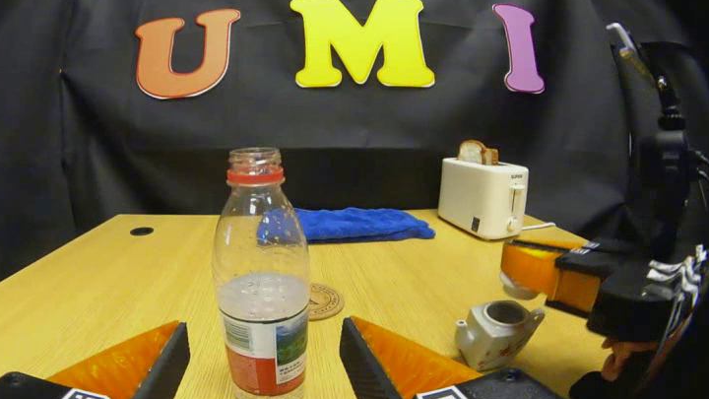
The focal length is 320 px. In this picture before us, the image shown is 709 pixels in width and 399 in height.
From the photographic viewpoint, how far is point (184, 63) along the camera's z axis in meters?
0.634

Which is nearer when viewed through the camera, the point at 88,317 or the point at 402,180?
the point at 88,317

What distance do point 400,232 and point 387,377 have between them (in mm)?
481

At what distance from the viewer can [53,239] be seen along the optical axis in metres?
0.517

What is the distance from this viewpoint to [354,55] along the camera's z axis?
69.6 centimetres

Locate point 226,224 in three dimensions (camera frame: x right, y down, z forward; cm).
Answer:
(-6.2, 1.4, 14.5)

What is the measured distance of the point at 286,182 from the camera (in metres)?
0.712

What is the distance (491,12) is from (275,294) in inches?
40.54

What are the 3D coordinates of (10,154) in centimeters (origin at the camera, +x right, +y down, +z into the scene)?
(-76.5, -12.6, 38.3)

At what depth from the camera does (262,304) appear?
0.146 m

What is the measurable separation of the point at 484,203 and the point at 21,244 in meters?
1.031

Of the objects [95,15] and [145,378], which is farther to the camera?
[95,15]

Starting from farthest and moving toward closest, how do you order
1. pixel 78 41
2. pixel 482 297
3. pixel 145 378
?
pixel 78 41 > pixel 482 297 > pixel 145 378

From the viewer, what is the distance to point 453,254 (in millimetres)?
519

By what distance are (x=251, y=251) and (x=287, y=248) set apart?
1.8cm

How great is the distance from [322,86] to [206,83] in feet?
0.933

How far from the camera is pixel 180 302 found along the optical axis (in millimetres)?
317

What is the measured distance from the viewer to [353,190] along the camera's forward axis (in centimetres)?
74.7

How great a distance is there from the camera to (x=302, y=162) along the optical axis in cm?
70.8

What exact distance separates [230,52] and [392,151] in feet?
1.578

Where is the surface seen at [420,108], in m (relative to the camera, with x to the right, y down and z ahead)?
(0.174, -0.249, 0.745)

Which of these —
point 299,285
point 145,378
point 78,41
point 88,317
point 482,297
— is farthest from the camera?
point 78,41

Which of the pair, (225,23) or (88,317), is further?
(225,23)
